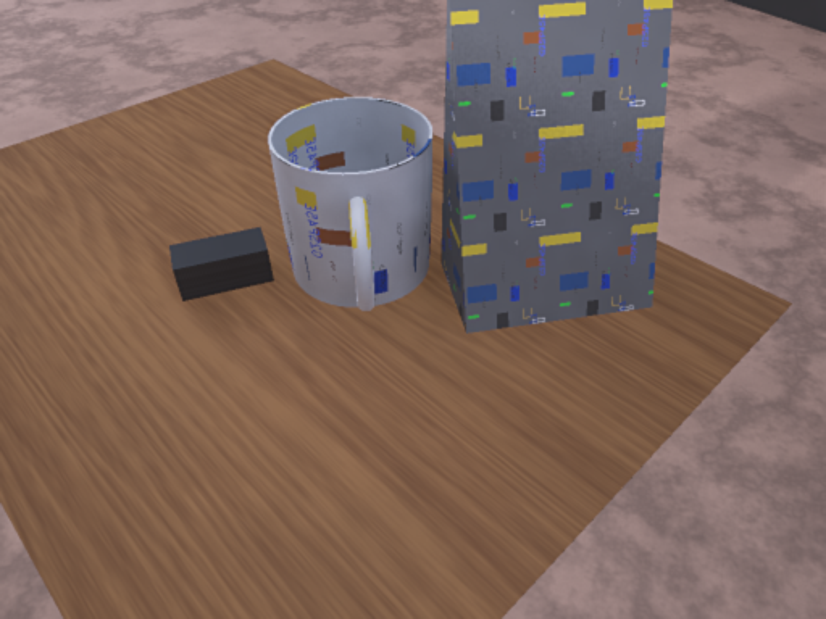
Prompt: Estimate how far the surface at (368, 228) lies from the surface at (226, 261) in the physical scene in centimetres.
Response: 11.8

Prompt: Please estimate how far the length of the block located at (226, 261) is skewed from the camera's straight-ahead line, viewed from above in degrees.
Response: 71

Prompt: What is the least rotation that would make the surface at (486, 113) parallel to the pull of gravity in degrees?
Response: 20

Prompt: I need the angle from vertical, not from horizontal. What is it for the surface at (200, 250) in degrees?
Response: 90

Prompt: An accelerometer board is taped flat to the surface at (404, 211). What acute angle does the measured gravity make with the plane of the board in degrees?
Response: 0

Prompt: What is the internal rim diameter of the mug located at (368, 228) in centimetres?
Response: 9.3

